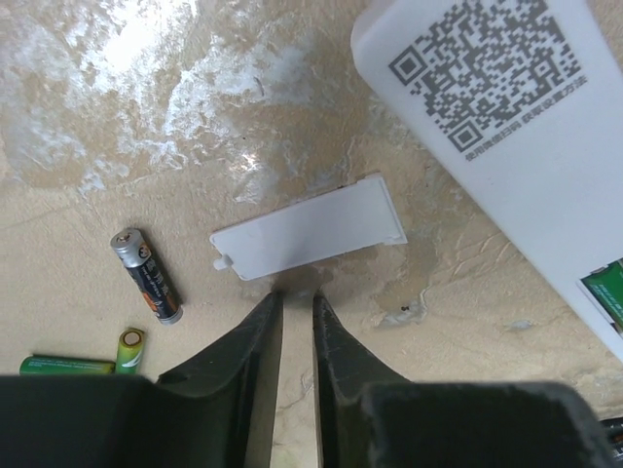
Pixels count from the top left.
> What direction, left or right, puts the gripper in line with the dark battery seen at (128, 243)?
left
